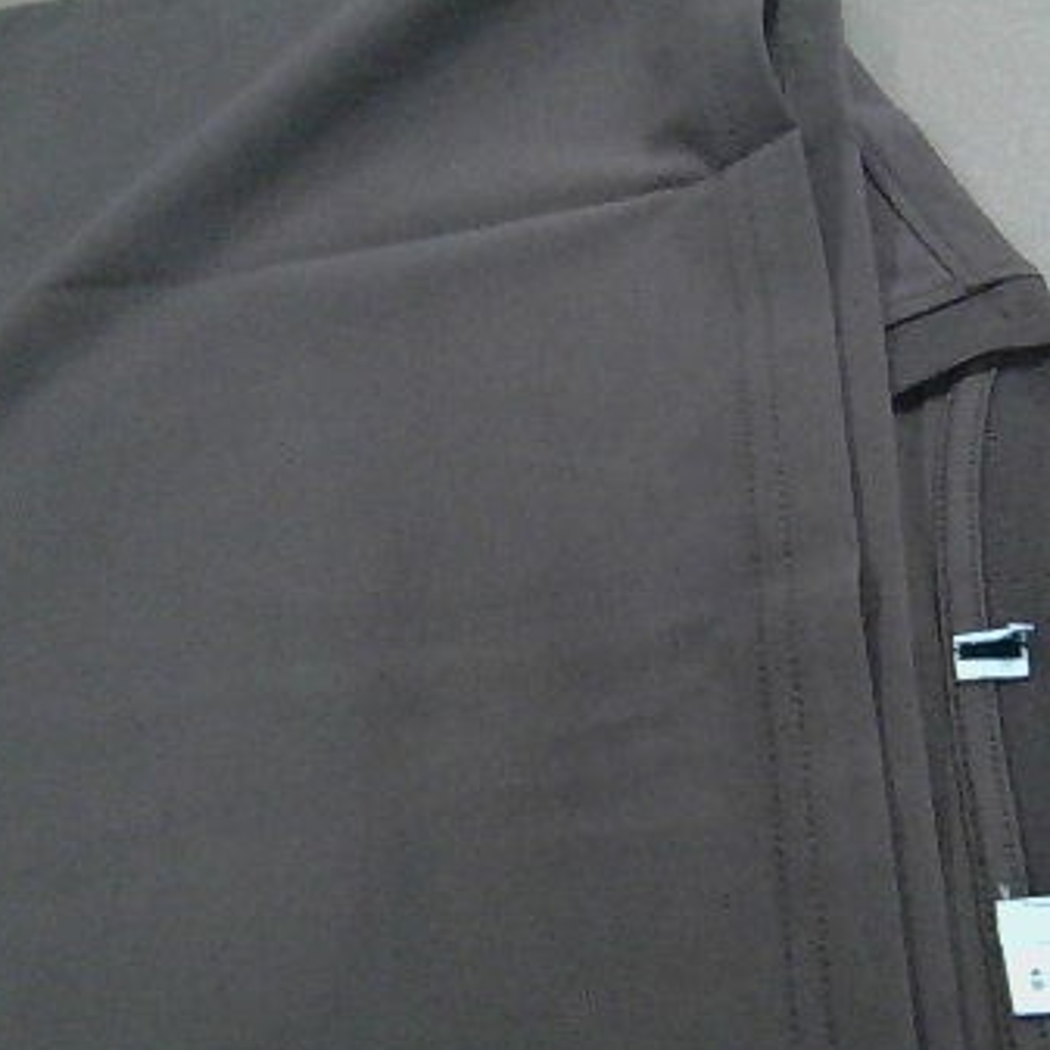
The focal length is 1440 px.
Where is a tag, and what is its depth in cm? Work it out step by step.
Location: (1039, 930)
Endpoints: (1036, 899), (1045, 1014)
Size in pixels = √((1045 − 1036)² + (1014 − 899)²) = 115 px
Actual size ≈ 1.9 cm
Distance from the camera = focal length × actual size ÷ size in pixels = 1440 × 1.9 ÷ 115 = 23.8 cm
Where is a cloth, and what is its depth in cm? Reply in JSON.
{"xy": [353, 462], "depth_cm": 31.6}
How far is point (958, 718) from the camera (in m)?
0.261
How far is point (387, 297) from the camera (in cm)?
33.1
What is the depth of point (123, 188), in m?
0.368
